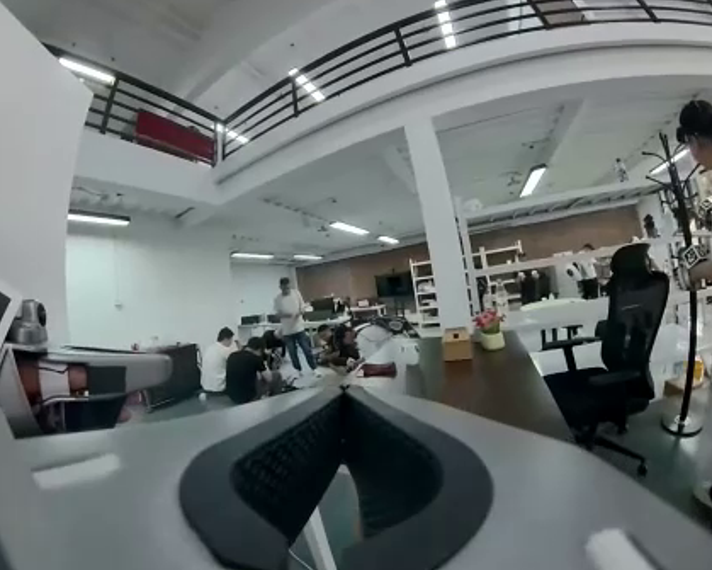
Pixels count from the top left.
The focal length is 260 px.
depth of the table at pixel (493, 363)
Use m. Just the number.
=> 1.0
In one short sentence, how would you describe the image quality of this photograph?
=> The image is somewhat soft and shows strong wide-angle distortion.
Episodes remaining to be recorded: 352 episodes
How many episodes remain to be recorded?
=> 352 episodes
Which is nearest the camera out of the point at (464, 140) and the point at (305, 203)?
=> point at (464, 140)
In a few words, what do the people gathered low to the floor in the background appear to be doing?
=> Working together as a group
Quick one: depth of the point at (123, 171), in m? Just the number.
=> 1.7
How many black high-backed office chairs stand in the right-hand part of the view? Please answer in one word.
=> One
